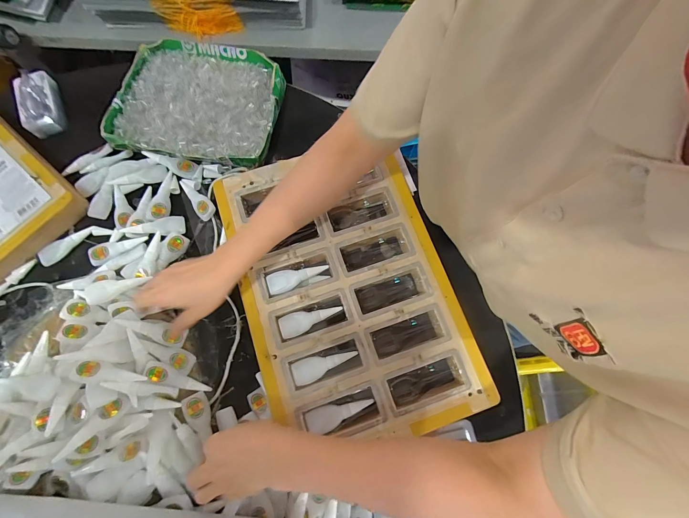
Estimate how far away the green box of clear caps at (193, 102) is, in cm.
51.2
